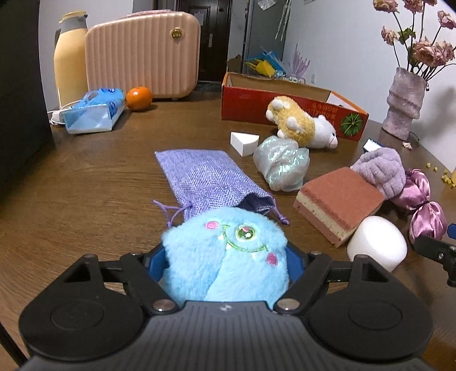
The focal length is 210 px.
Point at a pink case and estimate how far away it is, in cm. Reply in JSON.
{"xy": [142, 54], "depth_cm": 40.5}
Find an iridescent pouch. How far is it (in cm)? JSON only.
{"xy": [282, 165], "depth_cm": 22.5}
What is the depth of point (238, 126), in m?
0.39
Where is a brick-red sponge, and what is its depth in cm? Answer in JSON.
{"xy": [339, 203], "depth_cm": 18.8}
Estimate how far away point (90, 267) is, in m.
0.08
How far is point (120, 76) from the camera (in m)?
0.43
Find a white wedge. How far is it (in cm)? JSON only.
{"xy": [244, 141], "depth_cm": 29.2}
